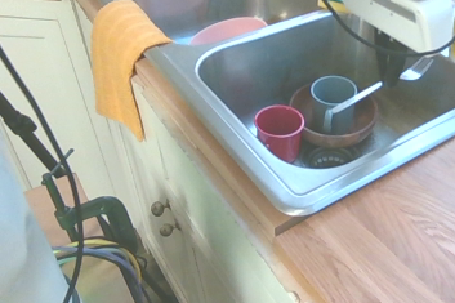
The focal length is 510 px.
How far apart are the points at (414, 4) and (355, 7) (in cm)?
15.2
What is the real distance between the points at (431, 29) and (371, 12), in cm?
12.5
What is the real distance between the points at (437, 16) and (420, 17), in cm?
2.1
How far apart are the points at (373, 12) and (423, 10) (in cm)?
11.9
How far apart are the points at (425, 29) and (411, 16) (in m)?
0.04
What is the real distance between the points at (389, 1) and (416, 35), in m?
0.06
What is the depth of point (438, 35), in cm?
61.9
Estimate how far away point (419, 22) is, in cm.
62.7
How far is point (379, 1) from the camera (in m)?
0.69
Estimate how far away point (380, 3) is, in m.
0.69
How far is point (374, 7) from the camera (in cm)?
70.4
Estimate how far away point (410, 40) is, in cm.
65.8
